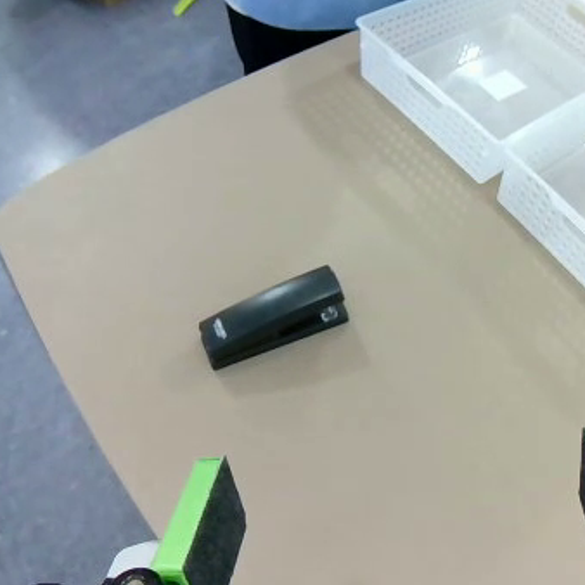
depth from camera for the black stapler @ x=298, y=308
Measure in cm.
Approximately 48.0 cm.
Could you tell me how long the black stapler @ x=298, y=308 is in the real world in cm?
Best guess, 11.5 cm.
